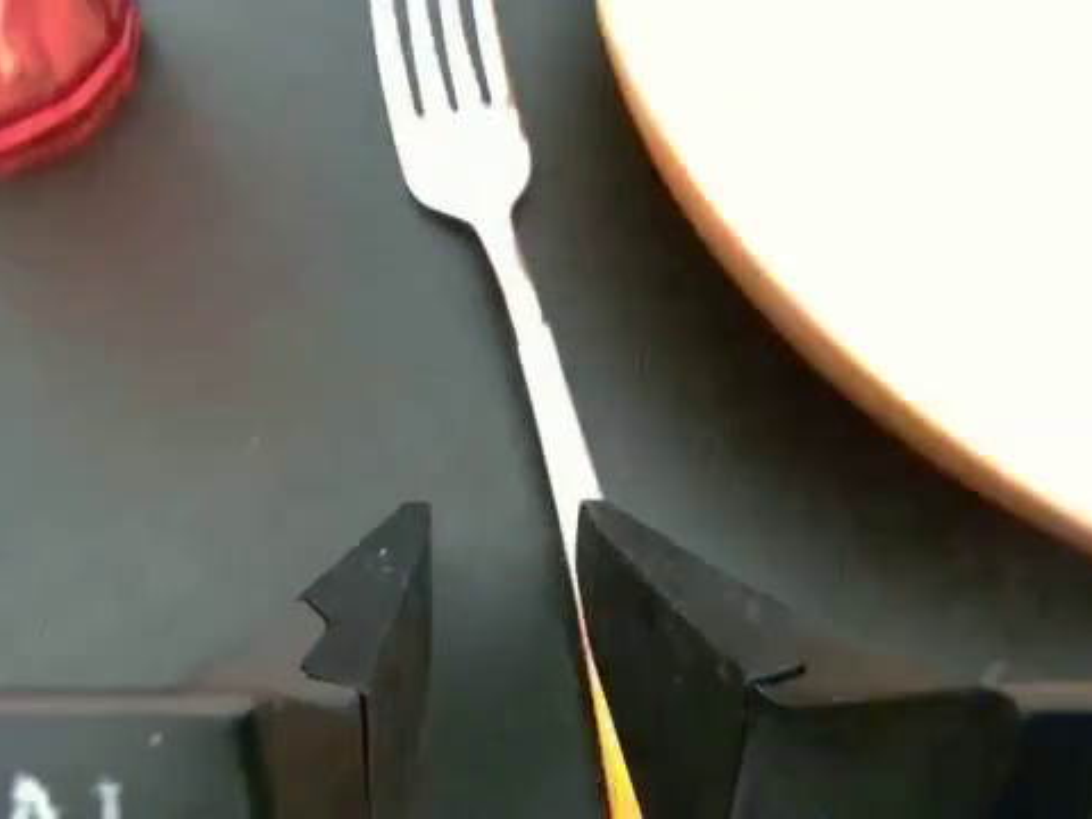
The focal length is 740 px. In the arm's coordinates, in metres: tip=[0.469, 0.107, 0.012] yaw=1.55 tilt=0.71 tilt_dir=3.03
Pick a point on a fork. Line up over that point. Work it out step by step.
Fork: at (465, 158)
Where the gripper would land: (492, 564)
Gap right in the picture ≈ -0.004 m
Gap up in the picture ≈ 0.081 m
Picture right, in the arm's axes = (cos(yaw), sin(yaw)) = (cos(1.55), sin(1.55)) = (0.021, 1.000)
Picture up, in the arm's axes = (-sin(yaw), cos(yaw)) = (-1.000, 0.021)
Move = gap right * picture right + gap up * picture up = -0.004 * (0.021, 1.000) + 0.081 * (-1.000, 0.021) = (-0.081, -0.002) m
Goal = tip + move = (0.469, 0.107) + (-0.081, -0.002) = (0.388, 0.105) m
Length of the move = sqrt((-0.081)^2 + (-0.002)^2) = 0.081 m
Lined up before the move (within 0.02 m)? 0.081 >= 0.02, so no
